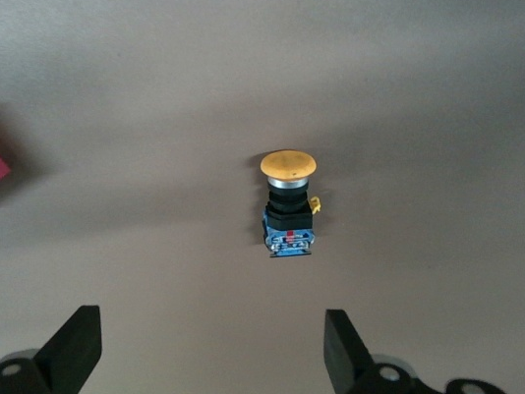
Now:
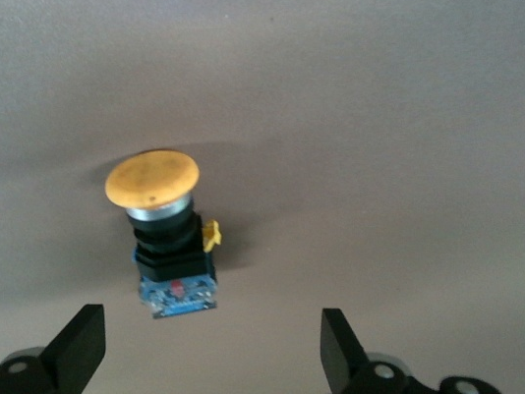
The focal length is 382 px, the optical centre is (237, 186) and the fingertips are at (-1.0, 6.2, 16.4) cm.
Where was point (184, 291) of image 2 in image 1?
[294, 239]
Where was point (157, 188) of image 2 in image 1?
[296, 168]
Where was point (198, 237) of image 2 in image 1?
[306, 205]
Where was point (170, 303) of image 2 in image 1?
[283, 247]
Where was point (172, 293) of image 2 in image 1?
[287, 239]
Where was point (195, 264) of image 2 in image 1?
[304, 221]
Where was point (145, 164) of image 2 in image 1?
[284, 156]
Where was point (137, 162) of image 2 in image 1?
[278, 155]
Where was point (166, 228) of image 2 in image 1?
[291, 195]
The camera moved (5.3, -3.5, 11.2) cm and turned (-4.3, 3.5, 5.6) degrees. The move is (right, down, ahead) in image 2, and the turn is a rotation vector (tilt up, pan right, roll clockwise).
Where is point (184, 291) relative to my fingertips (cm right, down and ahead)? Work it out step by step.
Match in image 1: (294, 239)
Lens distortion: small
Corrected for the turn = (294, 239) rotated by (4.3, -3.5, -5.6) degrees = (273, 205)
Disparity in x = 273 - 184 = 89 px
Pixels from centre = 273 - 237 = 36 px
Depth = (focal length × move right - pixels from centre × move ahead) / disparity = (382 × 5.3 - 36 × 11.2) / 89 = (2024.6 - 403.2) / 89 = 1621.4 / 89 = 18.2 cm
Right of the camera = (x - centre x) × depth / focal length = (184 - 237) × 18.2 / 382 = -2.5 cm
Down from the camera = (y - centre y) × depth / focal length = (291 - 186) × 18.2 / 382 = 5.0 cm
Offset = (right, down, depth) - fingertips = (-2.5, 5.0, 18.2) - (-1.0, 6.2, 16.4) = (-1.5, -1.2, 1.8) cm
Is that point where the fingertips would close? no
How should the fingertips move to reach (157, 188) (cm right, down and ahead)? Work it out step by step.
Match in image 1: (296, 168)
Lens distortion: small
Corrected for the turn = (296, 168) rotated by (4.3, -3.5, -5.6) degrees = (269, 135)
Disparity in x = 269 - 157 = 112 px
Pixels from centre = 269 - 237 = 32 px
Depth = (focal length × move right - pixels from centre × move ahead) / disparity = (382 × 5.3 - 32 × 11.2) / 112 = (2024.6 - 358.4) / 112 = 1666.2 / 112 = 14.9 cm
Right of the camera = (x - centre x) × depth / focal length = (157 - 237) × 14.9 / 382 = -3.1 cm
Down from the camera = (y - centre y) × depth / focal length = (188 - 186) × 14.9 / 382 = 0.1 cm
Offset = (right, down, depth) - fingertips = (-3.1, 0.1, 14.9) - (-1.0, 6.2, 16.4) = (-2.1, -6.1, -1.5) cm
Is that point where the fingertips would close? no
